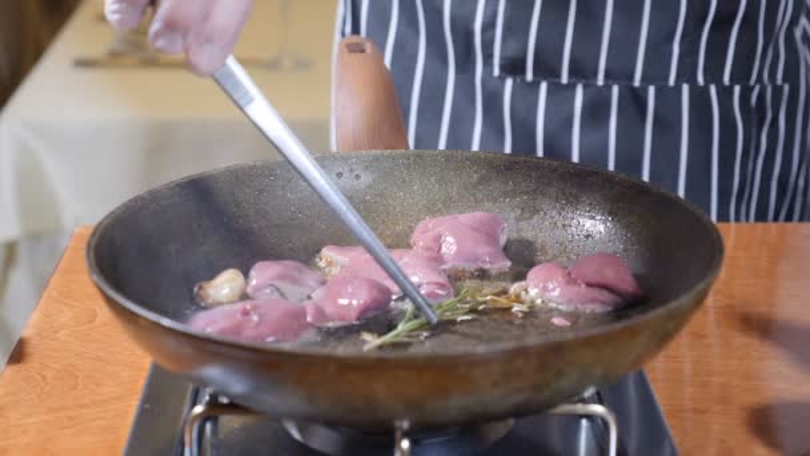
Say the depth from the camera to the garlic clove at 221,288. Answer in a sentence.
The distance from the camera to the garlic clove at 221,288 comes out to 697 millimetres.
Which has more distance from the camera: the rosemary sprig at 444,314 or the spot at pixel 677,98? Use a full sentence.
When the spot at pixel 677,98 and the rosemary sprig at 444,314 are compared by camera distance, the farther is the spot at pixel 677,98.
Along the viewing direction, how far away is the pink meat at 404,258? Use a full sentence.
From where the picture was taken, the pink meat at 404,258 is about 730 millimetres away.
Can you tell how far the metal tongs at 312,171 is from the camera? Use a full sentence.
The metal tongs at 312,171 appear at a camera distance of 644 millimetres.
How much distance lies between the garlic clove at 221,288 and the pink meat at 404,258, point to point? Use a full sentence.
Taking depth into account, the garlic clove at 221,288 and the pink meat at 404,258 are 93 millimetres apart.
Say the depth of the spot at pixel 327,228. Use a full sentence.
From the viewpoint of this photo, the spot at pixel 327,228 is 769 millimetres away.
